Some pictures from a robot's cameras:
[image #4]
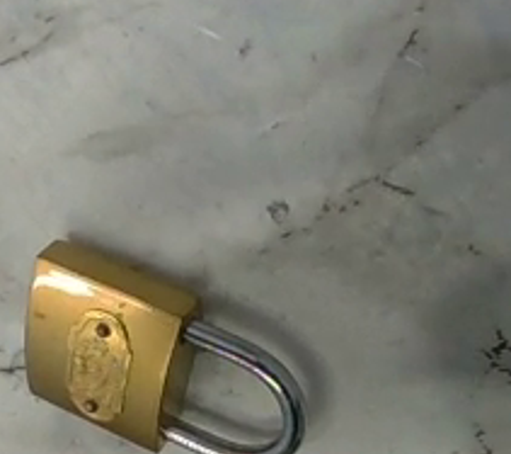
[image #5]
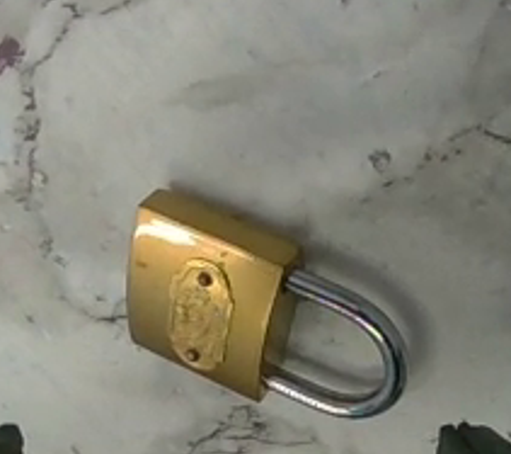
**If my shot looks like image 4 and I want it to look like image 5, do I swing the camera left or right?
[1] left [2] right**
[1] left

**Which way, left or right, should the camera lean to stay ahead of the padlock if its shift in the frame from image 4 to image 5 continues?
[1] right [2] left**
[1] right

